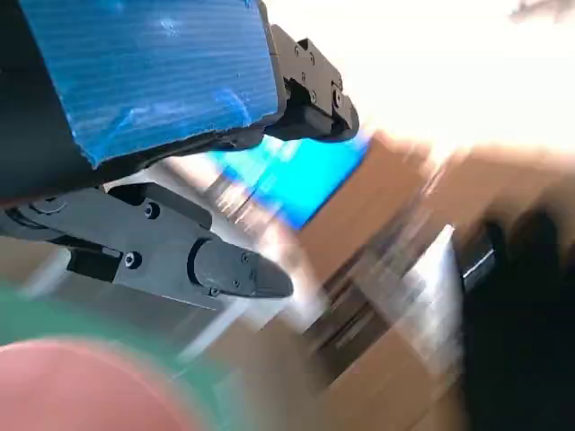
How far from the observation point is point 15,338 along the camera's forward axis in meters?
0.34

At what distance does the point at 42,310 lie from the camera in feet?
1.29

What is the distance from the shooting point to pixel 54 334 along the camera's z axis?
380 millimetres
